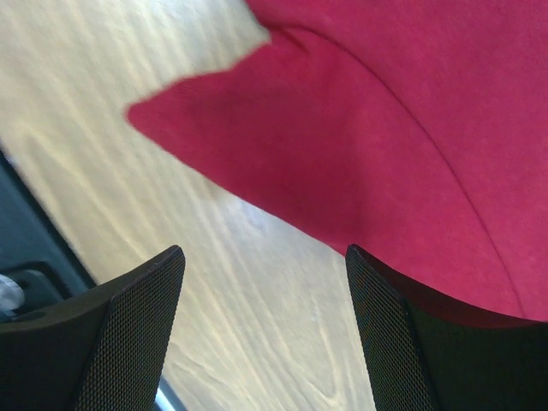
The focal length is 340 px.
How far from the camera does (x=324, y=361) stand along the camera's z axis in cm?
22.8

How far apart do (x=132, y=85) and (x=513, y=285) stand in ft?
0.723

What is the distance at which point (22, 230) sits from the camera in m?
0.192

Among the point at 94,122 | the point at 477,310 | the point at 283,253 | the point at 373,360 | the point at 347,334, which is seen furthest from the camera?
the point at 347,334

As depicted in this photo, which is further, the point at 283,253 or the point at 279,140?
the point at 283,253

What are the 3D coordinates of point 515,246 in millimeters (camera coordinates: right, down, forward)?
(122, 20, 170)

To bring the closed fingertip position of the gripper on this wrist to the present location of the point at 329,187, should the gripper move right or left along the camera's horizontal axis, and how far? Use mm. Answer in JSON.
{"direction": "right", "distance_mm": 31}

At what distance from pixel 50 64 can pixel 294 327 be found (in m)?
0.192

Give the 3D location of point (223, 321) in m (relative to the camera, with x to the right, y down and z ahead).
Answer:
(-0.034, 0.074, 0.217)

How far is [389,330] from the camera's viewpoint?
3.65 inches

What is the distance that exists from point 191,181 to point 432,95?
11.8 cm

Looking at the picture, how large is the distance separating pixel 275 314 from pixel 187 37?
0.160 meters

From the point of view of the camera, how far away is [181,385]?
0.830 feet

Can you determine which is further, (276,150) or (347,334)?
(347,334)

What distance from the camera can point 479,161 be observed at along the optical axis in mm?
151

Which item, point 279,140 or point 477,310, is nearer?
point 477,310

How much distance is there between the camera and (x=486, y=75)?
134 mm

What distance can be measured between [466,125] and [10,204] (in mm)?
236

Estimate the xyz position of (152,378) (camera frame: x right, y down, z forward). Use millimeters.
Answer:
(-42, 58, 112)

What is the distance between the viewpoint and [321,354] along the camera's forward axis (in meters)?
0.225

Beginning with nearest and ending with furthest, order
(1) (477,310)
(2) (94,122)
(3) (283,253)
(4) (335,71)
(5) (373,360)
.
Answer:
(1) (477,310) < (5) (373,360) < (4) (335,71) < (2) (94,122) < (3) (283,253)

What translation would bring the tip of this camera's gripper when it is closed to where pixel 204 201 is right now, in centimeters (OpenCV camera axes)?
(-3.2, -2.3, 2.7)

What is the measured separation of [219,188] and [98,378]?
0.106 m

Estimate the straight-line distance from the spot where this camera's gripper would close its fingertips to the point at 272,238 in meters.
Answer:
0.035

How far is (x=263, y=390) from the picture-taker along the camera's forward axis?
0.249 metres

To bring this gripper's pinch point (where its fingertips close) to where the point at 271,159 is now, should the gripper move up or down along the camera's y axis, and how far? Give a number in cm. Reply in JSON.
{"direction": "up", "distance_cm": 4.1}

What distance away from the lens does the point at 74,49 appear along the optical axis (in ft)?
0.474
